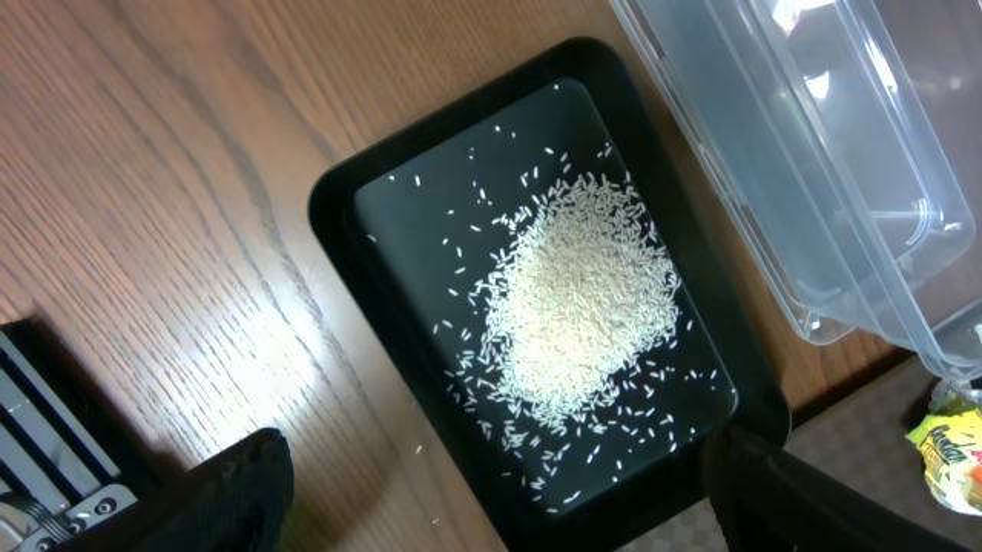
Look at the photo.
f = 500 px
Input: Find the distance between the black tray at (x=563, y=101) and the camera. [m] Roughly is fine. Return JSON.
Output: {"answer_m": 0.30}
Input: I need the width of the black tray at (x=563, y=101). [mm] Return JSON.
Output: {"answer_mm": 198}
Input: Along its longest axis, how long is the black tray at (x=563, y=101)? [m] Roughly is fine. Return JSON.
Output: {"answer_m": 0.29}
